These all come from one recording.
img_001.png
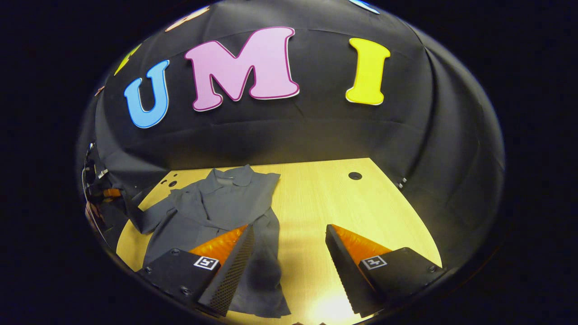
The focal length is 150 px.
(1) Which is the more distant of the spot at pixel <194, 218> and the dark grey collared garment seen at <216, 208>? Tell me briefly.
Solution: The dark grey collared garment seen at <216, 208>.
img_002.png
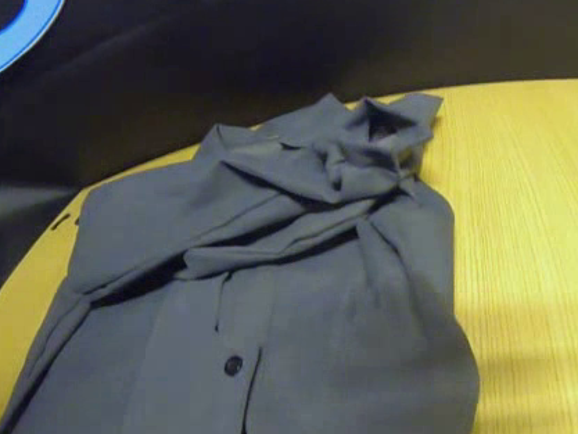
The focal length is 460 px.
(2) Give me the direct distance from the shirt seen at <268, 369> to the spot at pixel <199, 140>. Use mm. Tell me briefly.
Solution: Looks like 533 mm.
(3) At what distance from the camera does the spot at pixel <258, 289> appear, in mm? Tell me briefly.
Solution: Maybe 318 mm.
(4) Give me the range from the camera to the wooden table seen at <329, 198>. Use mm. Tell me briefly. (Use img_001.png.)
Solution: Close to 428 mm.
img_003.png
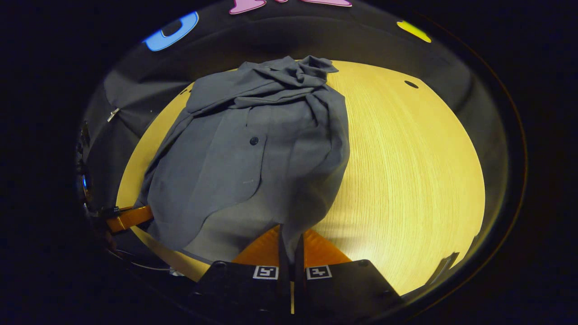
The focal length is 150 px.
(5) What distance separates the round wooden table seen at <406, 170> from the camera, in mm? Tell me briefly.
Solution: The camera is 160 mm from the round wooden table seen at <406, 170>.
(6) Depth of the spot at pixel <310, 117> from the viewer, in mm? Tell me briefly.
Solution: That's 222 mm.
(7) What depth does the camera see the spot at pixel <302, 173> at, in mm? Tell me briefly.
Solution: The spot at pixel <302, 173> sits about 175 mm away.
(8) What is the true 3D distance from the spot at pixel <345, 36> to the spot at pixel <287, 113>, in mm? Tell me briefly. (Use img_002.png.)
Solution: About 162 mm.
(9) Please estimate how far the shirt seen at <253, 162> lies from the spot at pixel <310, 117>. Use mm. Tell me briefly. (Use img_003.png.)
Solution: My estimate is 122 mm.
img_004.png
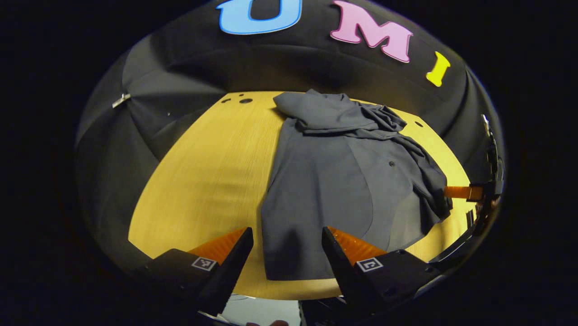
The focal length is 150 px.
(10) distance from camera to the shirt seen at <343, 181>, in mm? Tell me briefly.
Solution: Depth: 260 mm.
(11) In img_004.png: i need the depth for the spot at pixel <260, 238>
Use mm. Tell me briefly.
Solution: Maybe 195 mm.
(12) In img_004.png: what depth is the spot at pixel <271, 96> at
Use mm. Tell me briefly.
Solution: Close to 522 mm.
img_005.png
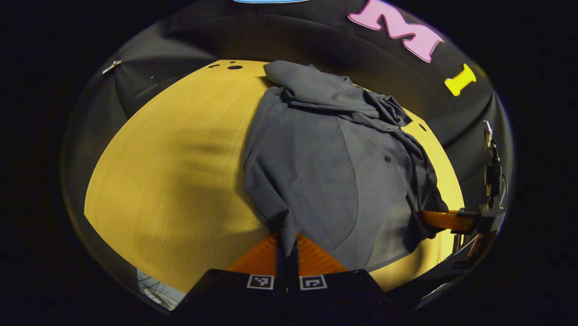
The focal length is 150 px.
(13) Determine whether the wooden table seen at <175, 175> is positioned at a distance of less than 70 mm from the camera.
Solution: nope
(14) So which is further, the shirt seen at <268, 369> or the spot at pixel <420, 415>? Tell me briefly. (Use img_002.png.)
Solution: The more distant is the shirt seen at <268, 369>.
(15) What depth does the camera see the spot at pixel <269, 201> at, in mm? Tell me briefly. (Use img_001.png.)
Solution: Maybe 417 mm.
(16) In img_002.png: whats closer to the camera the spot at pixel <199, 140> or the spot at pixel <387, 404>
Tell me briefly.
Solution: The nearer one is the spot at pixel <387, 404>.
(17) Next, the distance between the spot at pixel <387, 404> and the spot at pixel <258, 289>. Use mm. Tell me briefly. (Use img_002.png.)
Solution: approx 149 mm
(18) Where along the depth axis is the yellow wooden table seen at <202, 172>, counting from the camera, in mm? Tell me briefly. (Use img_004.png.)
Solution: Approximately 279 mm.
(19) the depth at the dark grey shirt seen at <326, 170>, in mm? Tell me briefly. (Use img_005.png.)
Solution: Approximately 207 mm.
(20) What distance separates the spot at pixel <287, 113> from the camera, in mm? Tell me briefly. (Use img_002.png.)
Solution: That's 642 mm.
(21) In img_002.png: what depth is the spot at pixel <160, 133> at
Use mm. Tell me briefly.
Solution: It's 688 mm away.
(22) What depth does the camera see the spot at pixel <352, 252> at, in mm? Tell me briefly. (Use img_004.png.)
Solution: Close to 84 mm.
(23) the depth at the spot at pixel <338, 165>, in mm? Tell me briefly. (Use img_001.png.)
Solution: About 596 mm from the camera.
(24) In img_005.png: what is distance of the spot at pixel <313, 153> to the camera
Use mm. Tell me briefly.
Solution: That's 222 mm.
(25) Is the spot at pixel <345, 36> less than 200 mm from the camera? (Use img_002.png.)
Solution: nope
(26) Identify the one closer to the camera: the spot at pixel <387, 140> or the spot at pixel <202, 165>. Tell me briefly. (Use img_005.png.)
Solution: Looks like the spot at pixel <202, 165>.
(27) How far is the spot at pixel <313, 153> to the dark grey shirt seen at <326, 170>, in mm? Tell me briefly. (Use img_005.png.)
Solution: It comes to 36 mm.
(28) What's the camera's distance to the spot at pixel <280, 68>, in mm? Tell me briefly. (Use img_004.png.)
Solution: 441 mm or so.
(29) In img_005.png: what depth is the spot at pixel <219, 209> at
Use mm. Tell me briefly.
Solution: 148 mm.
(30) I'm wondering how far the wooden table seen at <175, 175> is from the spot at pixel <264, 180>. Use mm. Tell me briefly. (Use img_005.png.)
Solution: ~125 mm
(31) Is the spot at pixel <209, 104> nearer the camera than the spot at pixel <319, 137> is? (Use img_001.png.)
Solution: yep
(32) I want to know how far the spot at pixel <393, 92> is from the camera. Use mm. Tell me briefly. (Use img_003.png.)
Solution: Somewhere near 252 mm.
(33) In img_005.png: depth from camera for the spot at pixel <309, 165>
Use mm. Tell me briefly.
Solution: 207 mm.
